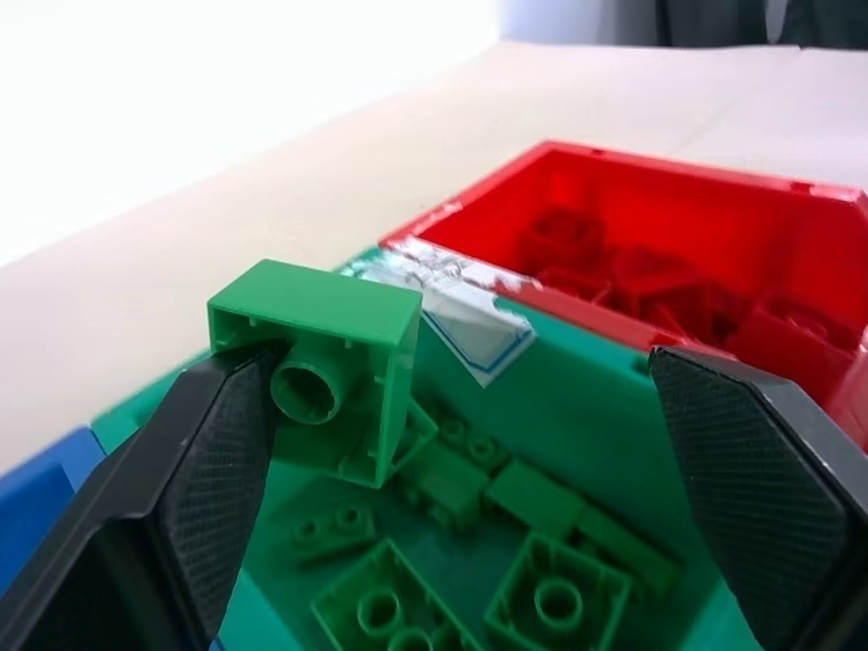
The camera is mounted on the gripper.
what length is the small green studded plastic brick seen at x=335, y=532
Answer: 2.9 centimeters.
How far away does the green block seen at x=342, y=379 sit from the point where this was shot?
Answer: 9.4 centimeters.
